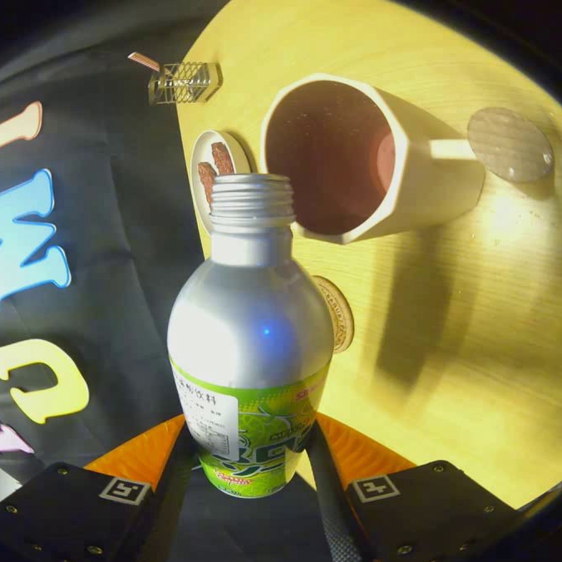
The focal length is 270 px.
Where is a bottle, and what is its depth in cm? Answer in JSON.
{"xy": [248, 335], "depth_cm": 7.8}
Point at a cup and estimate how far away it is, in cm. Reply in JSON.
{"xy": [348, 135], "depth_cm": 11.5}
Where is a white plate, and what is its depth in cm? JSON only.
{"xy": [208, 138], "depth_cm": 33.0}
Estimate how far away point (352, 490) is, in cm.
6.6
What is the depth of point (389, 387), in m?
0.24
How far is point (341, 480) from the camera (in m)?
0.08
